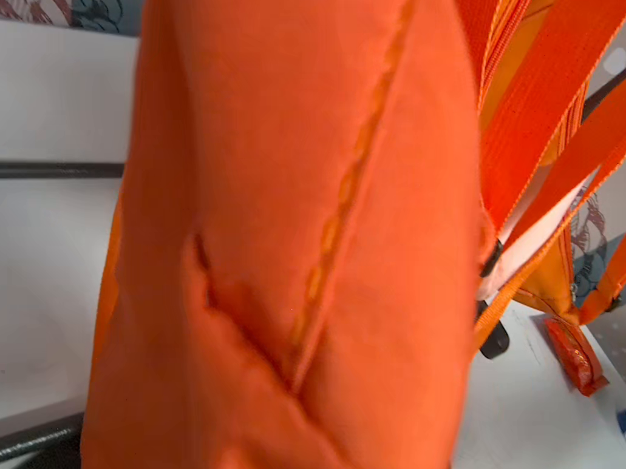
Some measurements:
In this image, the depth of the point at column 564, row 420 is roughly 20in.
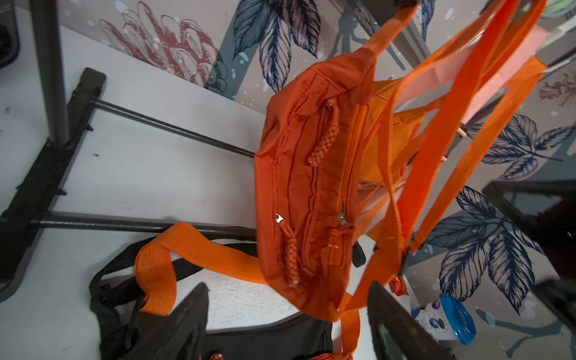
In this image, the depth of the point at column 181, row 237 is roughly 10in.
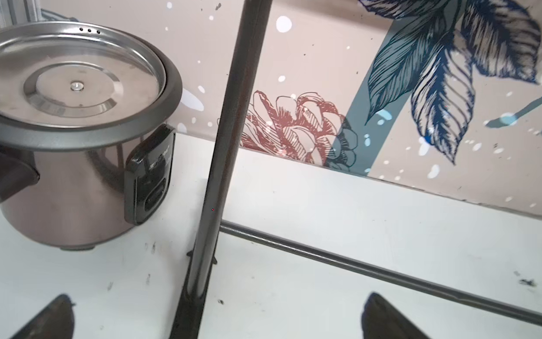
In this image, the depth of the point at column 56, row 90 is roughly 9in.
